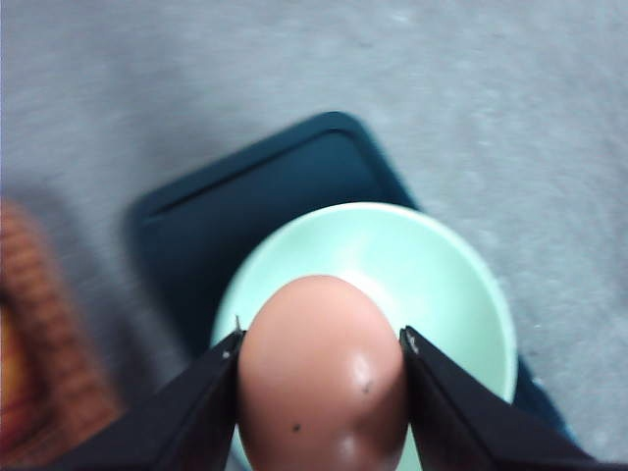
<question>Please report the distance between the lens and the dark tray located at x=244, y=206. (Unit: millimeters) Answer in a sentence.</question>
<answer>The depth of the dark tray located at x=244, y=206 is 276 millimeters.</answer>
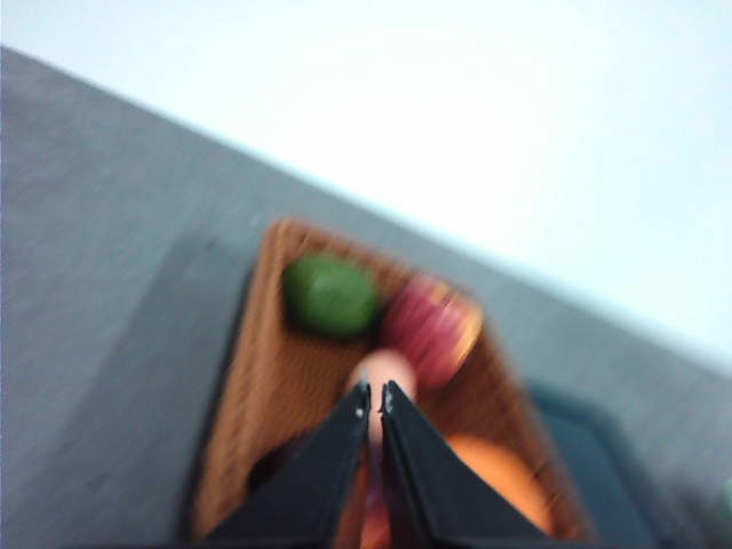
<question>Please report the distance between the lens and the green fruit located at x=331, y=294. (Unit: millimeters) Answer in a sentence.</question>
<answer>The depth of the green fruit located at x=331, y=294 is 367 millimeters.</answer>
